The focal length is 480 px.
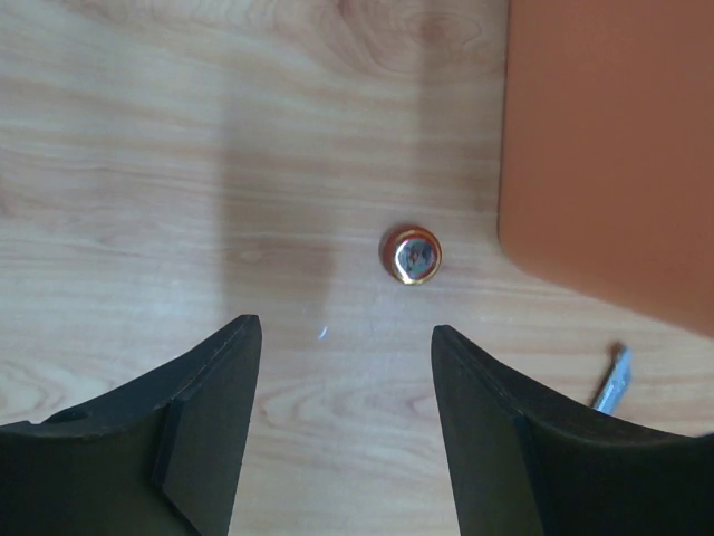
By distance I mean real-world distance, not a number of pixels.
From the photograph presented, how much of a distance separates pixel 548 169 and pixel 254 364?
0.130 meters

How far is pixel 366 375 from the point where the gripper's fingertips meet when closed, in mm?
82

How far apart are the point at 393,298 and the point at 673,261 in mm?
115

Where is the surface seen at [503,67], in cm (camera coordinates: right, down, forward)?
(6.6, -9.0, 21.8)

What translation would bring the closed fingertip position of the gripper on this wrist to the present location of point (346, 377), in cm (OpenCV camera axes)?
(-0.1, 3.1, 7.4)

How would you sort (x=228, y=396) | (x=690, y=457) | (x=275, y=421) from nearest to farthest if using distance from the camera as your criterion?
1. (x=690, y=457)
2. (x=228, y=396)
3. (x=275, y=421)

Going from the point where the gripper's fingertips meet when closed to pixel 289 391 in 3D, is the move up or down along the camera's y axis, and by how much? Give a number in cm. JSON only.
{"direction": "down", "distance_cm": 3.6}

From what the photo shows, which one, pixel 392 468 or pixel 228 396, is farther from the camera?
pixel 392 468

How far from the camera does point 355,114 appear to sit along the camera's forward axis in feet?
0.676

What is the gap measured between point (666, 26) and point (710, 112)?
29 millimetres

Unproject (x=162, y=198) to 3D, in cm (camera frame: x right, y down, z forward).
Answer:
(-7.9, -2.8, 19.4)

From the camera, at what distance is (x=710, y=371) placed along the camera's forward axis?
0.883ft

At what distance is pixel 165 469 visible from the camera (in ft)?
0.243

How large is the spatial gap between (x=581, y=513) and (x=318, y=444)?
0.599 feet

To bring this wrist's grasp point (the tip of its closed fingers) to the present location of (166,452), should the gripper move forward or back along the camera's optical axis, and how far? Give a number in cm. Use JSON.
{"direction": "back", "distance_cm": 7.5}

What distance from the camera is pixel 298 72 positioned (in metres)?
0.198

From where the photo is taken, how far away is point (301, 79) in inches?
7.84

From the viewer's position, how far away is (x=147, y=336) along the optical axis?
0.660 feet

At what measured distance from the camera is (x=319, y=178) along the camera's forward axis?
0.679 feet

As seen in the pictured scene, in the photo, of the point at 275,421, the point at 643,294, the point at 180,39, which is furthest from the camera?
the point at 275,421

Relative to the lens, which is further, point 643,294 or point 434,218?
point 434,218

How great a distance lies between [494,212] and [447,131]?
0.044 meters

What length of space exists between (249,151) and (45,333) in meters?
0.112

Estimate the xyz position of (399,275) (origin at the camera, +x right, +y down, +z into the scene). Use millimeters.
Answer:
(19, 3, 214)

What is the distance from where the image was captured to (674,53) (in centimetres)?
12.7

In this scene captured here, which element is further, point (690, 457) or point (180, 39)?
point (180, 39)

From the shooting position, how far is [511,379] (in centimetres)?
9.9
